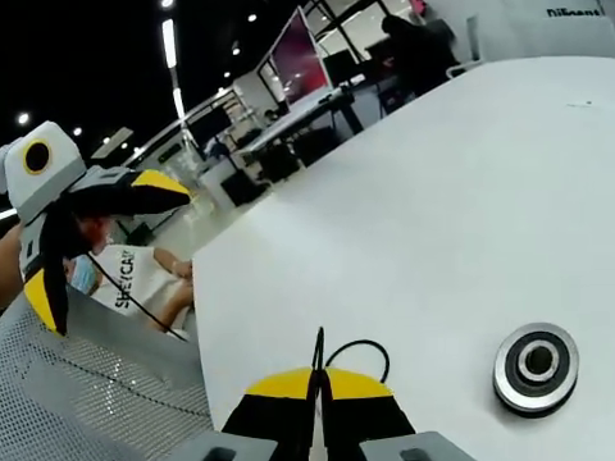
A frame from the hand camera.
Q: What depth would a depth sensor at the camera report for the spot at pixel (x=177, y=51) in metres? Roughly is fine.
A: I'd say 2.87 meters.
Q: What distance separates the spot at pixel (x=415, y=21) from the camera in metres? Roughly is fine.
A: 1.81 meters from the camera.
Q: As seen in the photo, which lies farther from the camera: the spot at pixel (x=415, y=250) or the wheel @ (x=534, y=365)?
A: I think the spot at pixel (x=415, y=250).
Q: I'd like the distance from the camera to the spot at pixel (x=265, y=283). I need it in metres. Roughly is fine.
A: Looks like 0.28 meters.
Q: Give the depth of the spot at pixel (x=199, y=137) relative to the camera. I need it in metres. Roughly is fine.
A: The spot at pixel (x=199, y=137) sits about 3.21 meters away.
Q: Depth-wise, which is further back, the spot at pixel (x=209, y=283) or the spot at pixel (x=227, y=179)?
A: The spot at pixel (x=227, y=179) is more distant.
